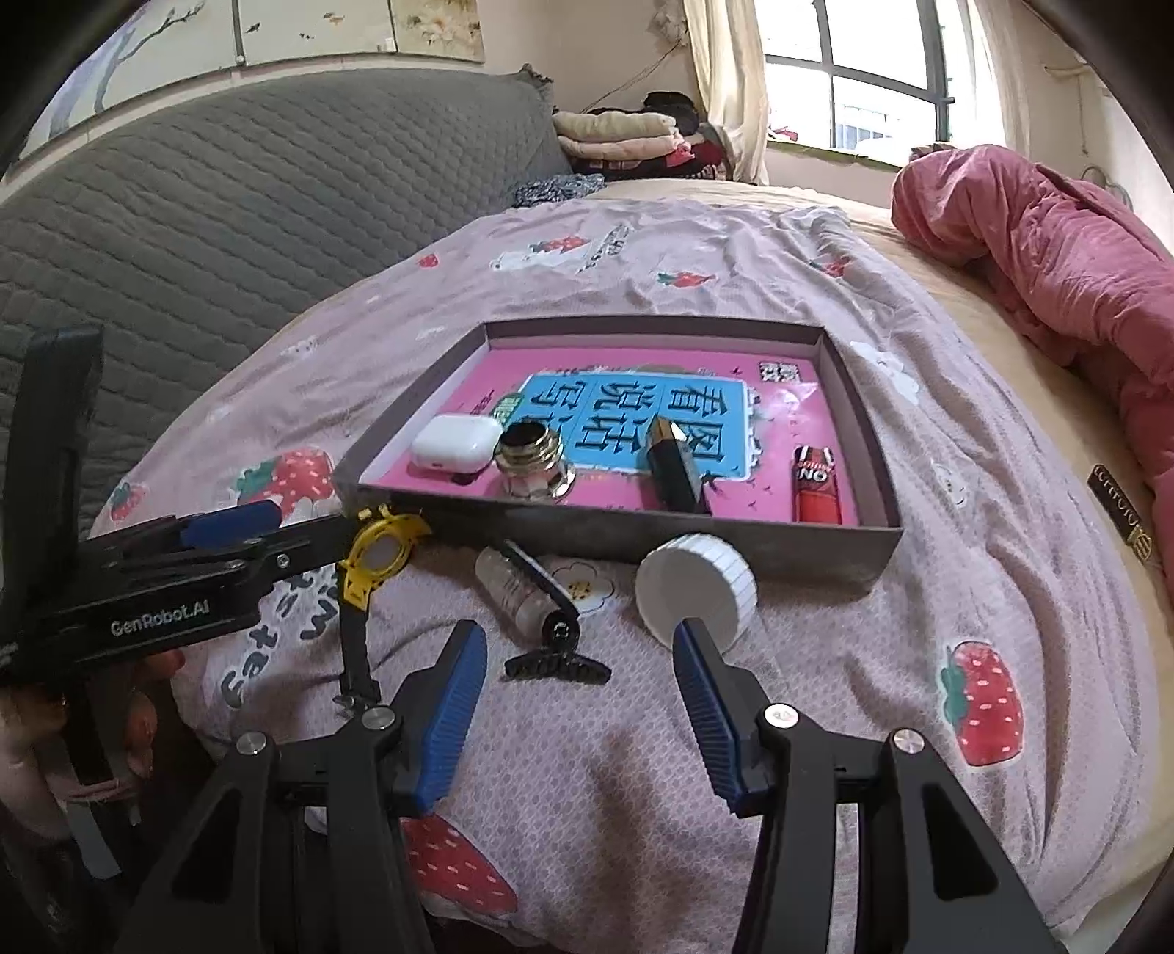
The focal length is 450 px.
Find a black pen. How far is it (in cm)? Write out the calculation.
Location: (672, 463)
Edges: (650, 474), (694, 461)
Size in the image = sqrt((694 - 650)^2 + (474 - 461)^2) = 46 px
Real size ≈ 2.3 cm
Distance from the camera = focal length * real size / size in the image = 450 * 2.3 / 46 = 22.5 cm
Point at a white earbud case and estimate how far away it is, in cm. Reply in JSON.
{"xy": [452, 445], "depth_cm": 26.3}
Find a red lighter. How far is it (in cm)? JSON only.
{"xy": [819, 489], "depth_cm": 20.6}
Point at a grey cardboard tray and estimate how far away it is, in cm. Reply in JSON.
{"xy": [661, 536], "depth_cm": 19.1}
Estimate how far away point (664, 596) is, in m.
0.182
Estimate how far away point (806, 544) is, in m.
0.173
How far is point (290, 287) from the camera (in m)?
0.603
